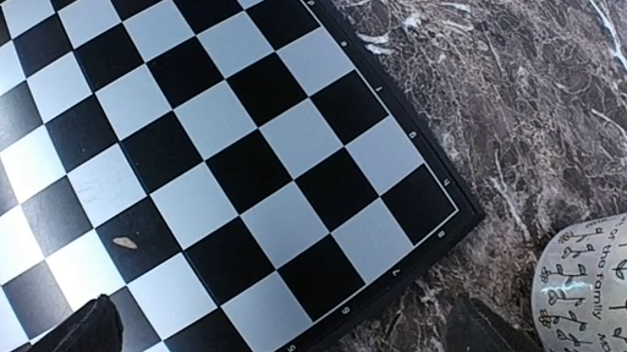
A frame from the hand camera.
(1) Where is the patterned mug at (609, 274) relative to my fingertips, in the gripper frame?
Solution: 15.5 centimeters right, then 4.4 centimeters down, then 3.9 centimeters forward.
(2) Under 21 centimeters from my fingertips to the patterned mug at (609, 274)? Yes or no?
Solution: Yes.
